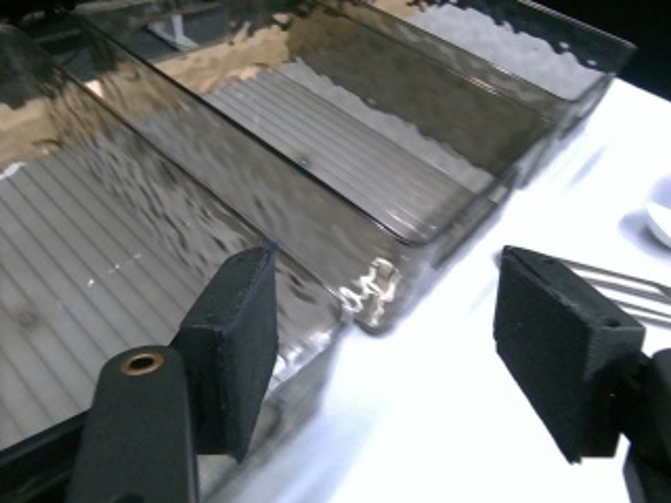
**Question:** In three-dimensional space, how far apart are pixel column 225, row 93 and pixel column 435, row 418?
[1] 12 inches
[2] 7 inches
**Answer:** 1

**Question:** Please report the distance between the lens and pixel column 225, row 93.
[1] 15 inches
[2] 30 inches
**Answer:** 1

**Question:** How do pixel column 642, row 254 and pixel column 588, row 390 compare, which is closer to the camera?
[1] pixel column 588, row 390
[2] pixel column 642, row 254
**Answer:** 1

**Question:** Tell which is farther away: pixel column 435, row 418 or pixel column 105, row 40.
[1] pixel column 105, row 40
[2] pixel column 435, row 418
**Answer:** 1

**Question:** Is pixel column 317, row 342 less than 2.5 inches from the camera?
[1] No
[2] Yes
**Answer:** 1

**Question:** Let me check the distance from pixel column 105, row 40 to pixel column 9, row 267.
[1] 5 inches
[2] 25 inches
[3] 12 inches
**Answer:** 1

